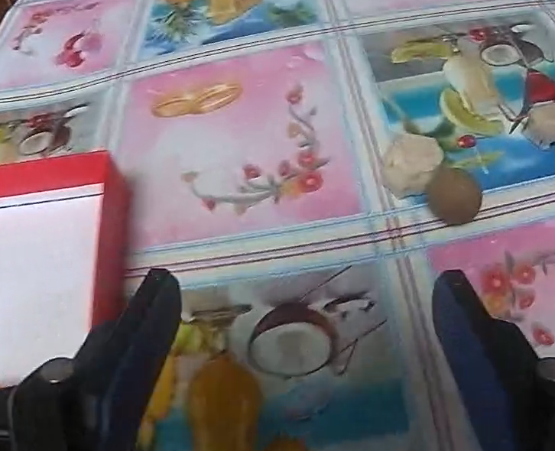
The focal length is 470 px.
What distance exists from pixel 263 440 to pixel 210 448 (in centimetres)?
2.0

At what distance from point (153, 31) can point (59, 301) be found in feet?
0.693

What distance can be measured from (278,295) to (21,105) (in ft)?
0.777

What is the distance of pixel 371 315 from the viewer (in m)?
0.175

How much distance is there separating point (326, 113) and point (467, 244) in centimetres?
10.1

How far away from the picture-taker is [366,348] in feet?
0.552

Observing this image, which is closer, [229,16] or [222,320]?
[222,320]

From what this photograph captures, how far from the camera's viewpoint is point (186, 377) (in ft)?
0.571

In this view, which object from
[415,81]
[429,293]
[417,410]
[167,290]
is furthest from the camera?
[415,81]

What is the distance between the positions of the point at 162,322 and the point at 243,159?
0.137 metres

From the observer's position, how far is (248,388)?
6.60 inches

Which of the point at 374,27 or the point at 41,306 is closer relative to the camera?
the point at 41,306

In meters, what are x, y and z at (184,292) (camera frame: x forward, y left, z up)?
(0.194, 0.039, -0.029)

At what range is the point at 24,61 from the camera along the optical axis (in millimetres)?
321

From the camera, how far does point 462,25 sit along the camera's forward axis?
25.7cm

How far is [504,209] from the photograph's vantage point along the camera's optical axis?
187 mm

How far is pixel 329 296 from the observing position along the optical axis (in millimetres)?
183

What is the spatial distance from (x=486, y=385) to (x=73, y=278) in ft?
0.588

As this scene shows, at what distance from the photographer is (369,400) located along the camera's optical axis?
0.517 ft

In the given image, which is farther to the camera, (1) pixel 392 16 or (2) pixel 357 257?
(1) pixel 392 16

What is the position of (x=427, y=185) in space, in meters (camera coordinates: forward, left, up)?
(0.188, -0.062, 0.016)

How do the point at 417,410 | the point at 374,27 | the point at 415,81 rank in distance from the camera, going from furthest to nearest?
the point at 374,27 → the point at 415,81 → the point at 417,410

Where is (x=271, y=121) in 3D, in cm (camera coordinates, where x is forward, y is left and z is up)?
(24.1, 0.4, 5.4)
